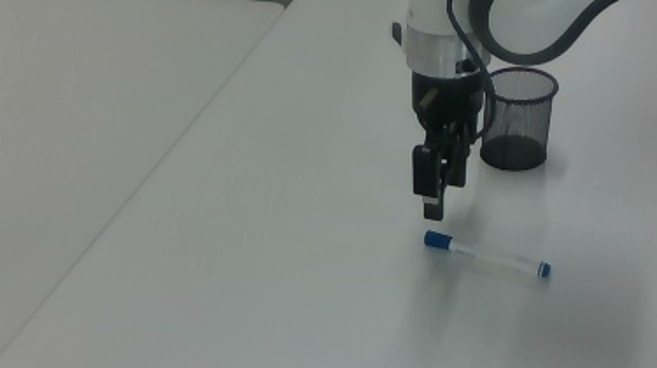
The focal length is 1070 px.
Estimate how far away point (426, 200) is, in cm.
115.2
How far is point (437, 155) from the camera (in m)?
1.096
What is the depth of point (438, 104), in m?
1.093
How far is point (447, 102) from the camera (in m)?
1.089
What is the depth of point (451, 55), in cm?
105.2
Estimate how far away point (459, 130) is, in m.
1.151
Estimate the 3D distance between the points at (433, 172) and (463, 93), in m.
0.085
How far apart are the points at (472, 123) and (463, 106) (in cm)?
10.6
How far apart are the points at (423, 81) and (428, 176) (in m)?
0.098
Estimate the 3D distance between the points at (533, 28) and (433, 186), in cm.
23.9
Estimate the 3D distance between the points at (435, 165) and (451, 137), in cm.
5.0
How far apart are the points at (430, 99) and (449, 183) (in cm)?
16.1
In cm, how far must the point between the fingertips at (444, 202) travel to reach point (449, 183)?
3.7
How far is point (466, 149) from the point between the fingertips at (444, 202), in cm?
6.4
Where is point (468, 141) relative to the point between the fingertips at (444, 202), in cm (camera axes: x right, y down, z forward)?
2.2, -6.6, -2.8
